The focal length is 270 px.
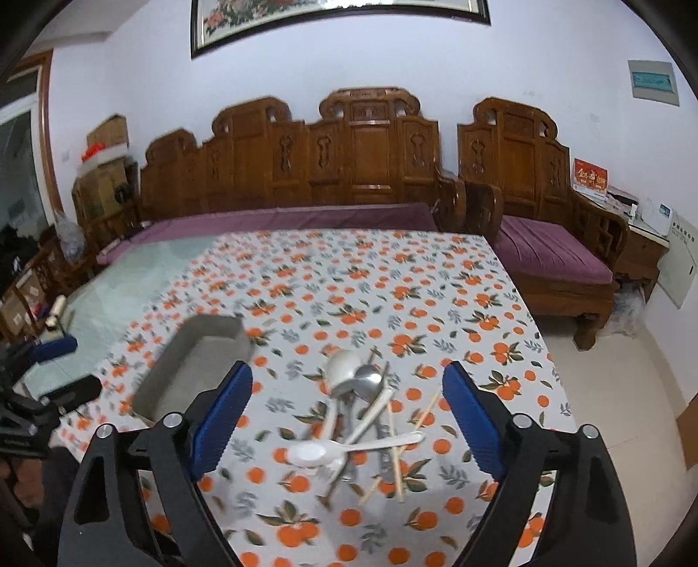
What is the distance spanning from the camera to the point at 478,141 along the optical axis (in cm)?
110.5

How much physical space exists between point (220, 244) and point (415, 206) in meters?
0.912

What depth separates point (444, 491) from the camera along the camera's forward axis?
218 mm

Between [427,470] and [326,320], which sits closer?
[427,470]

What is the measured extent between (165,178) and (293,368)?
1.892m

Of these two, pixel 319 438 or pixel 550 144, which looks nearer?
pixel 319 438

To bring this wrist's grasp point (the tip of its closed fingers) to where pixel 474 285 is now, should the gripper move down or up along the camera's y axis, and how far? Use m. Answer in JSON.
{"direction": "up", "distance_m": 0.056}

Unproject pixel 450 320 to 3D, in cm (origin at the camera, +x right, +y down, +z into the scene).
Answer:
(17.9, 4.6, 44.1)

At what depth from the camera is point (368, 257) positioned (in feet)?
2.098

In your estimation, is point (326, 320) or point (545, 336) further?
point (545, 336)

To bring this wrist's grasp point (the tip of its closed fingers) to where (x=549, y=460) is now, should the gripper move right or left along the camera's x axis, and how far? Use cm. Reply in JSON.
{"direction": "right", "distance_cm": 6.1}

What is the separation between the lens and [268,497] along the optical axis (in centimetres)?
22.2

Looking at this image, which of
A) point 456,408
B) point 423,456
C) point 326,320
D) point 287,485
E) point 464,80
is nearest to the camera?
point 456,408

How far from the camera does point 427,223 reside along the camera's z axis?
3.581ft

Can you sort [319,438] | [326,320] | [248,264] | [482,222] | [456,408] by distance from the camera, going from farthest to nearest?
[482,222] → [248,264] → [326,320] → [319,438] → [456,408]

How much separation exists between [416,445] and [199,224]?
1.545 metres

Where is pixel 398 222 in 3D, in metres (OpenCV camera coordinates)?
(0.220, -0.310, 1.121)

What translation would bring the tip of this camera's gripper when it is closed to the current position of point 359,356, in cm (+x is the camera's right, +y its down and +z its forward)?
(1.7, 5.5, 26.0)

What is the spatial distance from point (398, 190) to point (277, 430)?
4.115 feet

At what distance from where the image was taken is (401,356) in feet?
1.267

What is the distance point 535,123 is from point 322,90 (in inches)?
46.09

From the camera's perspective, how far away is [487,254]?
0.630 metres

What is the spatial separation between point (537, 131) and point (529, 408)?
4.814ft

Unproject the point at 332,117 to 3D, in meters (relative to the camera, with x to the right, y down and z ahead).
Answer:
(-0.082, -0.935, 1.201)

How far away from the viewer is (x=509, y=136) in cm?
103.9

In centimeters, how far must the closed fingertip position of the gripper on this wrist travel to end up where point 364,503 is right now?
20.3

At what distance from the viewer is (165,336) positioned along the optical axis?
441 millimetres
